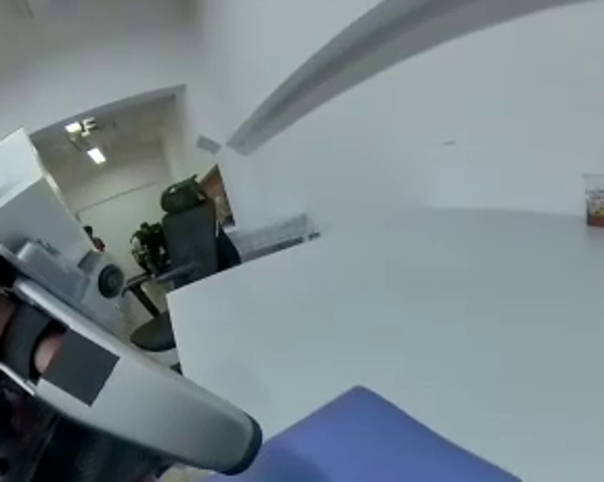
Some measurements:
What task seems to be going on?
Unclear; a gripper is working at a table
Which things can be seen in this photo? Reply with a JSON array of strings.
["gripper", "white table", "flat blue object", "black office chair", "small cup-like container", "white wall", "ceiling lights"]
Distance from camera to the spot at (407, 122): does it exceed 30 inches? (yes/no)
Yes.
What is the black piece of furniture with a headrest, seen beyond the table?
An office chair
Could you estimate how far the spot at pixel (397, 453) is from the camera, in inches? Round it.
About 6 inches.
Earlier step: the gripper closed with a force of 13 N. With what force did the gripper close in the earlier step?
The gripper closed with a force of 13 N.
